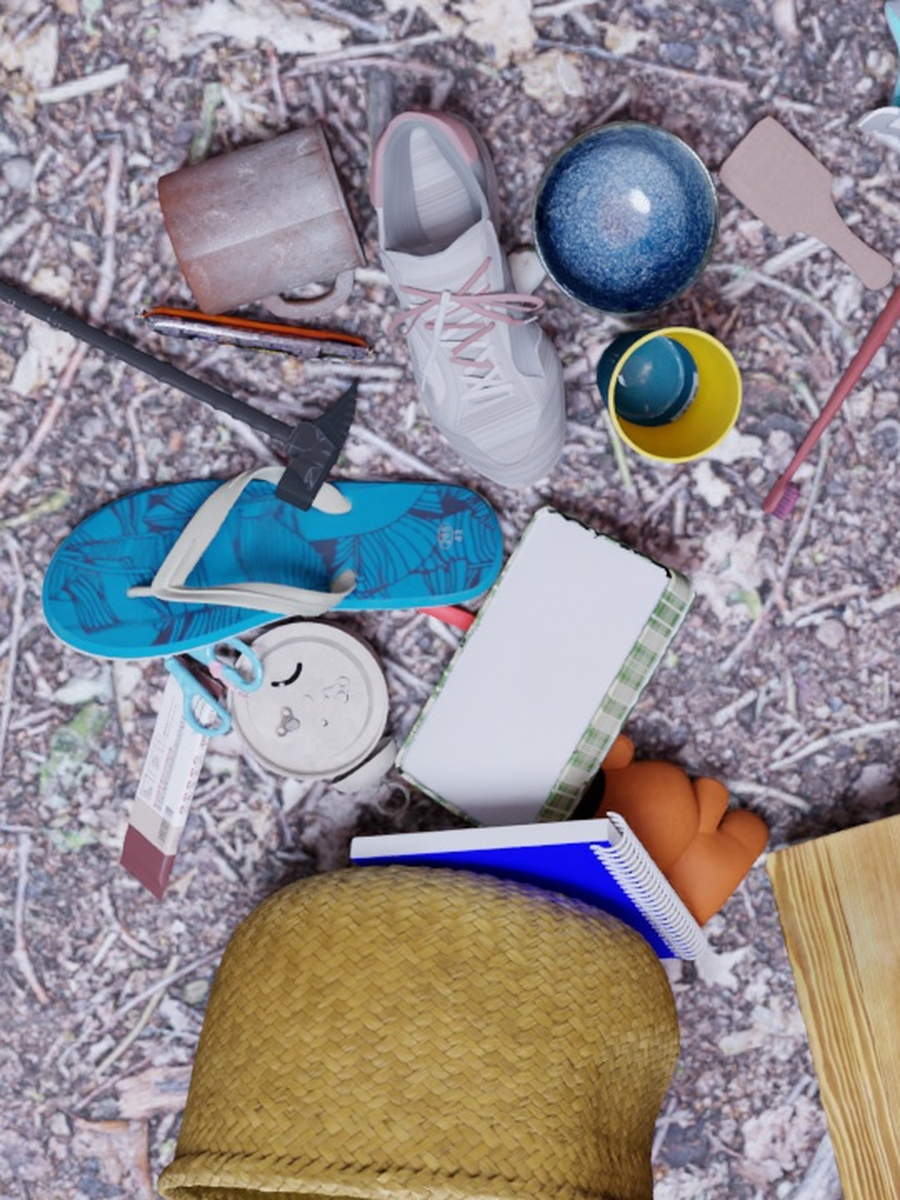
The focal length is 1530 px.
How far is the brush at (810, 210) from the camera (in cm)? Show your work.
Edges: (740, 141), (886, 288)
Real size across the line of sight ≈ 13.2 cm
Size in the image = √((886 − 740)² + (288 − 141)²) = 207 px
Depth = focal length × real size / size in the image = 1530 × 13.2 / 207 = 97.6 cm
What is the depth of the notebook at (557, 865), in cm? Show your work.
Edges: (351, 840), (710, 950)
Real size across the line of sight ≈ 24.0 cm
Size in the image = √((710 − 351)² + (950 − 840)²) = 375 px
Depth = focal length × real size / size in the image = 1530 × 24.0 / 375 = 97.9 cm
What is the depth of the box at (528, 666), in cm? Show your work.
Edges: (619, 542), (463, 820)
Real size across the line of sight ≈ 20.4 cm
Size in the image = √((619 − 463)² + (820 − 542)²) = 319 px
Depth = focal length × real size / size in the image = 1530 × 20.4 / 319 = 97.8 cm
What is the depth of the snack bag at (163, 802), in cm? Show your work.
Edges: (172, 678), (155, 897)
Real size across the line of sight ≈ 14.8 cm
Size in the image = √((172 − 155)² + (897 − 678)²) = 220 px
Depth = focal length × real size / size in the image = 1530 × 14.8 / 220 = 102.9 cm
